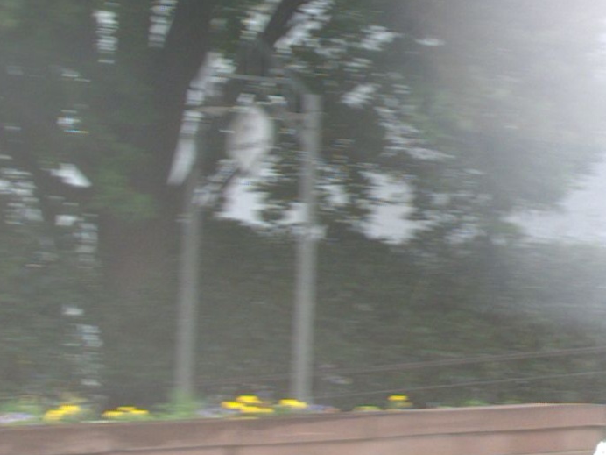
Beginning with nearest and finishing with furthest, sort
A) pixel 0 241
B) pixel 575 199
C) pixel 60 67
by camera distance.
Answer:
pixel 0 241, pixel 575 199, pixel 60 67

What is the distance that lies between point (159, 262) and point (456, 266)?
256cm

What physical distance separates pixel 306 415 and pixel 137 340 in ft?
12.6

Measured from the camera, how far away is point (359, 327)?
2363cm

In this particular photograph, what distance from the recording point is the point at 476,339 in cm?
2420

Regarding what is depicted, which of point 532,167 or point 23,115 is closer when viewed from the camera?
point 532,167

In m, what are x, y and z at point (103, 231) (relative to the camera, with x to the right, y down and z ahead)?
(-1.52, 0.03, 23.07)

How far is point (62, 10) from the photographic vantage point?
70.0 ft

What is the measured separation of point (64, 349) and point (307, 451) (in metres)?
5.01

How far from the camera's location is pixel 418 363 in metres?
23.9

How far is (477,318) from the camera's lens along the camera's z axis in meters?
24.2

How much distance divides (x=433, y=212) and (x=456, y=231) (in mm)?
5311

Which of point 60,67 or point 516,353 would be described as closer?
point 516,353

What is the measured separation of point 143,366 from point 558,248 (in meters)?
3.89

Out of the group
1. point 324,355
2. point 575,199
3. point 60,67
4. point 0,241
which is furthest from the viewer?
point 60,67

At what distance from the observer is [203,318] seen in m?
23.3

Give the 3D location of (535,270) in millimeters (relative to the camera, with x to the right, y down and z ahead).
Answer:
(1883, 346, 24271)

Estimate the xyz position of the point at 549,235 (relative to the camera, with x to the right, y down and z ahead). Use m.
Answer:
(2.43, 0.07, 29.56)

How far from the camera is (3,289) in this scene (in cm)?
2256

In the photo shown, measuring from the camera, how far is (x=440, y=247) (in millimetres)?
24469

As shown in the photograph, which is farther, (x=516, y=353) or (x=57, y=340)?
(x=516, y=353)

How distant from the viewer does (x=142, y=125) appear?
23.1 metres

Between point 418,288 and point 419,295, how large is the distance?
57 millimetres
